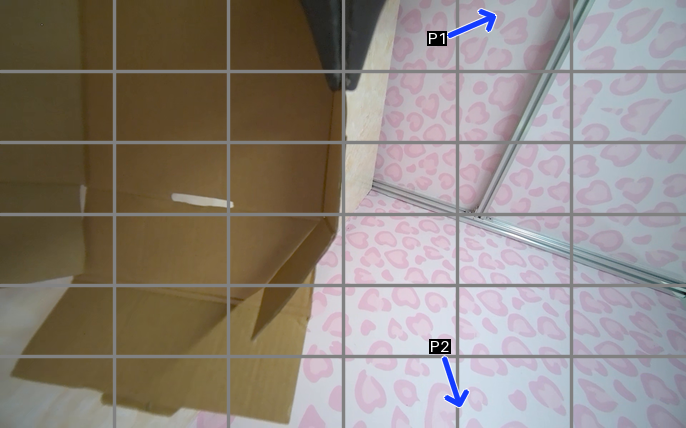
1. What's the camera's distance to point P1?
60.2 cm
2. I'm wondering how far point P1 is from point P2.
83.1 cm
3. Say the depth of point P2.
45.2 cm
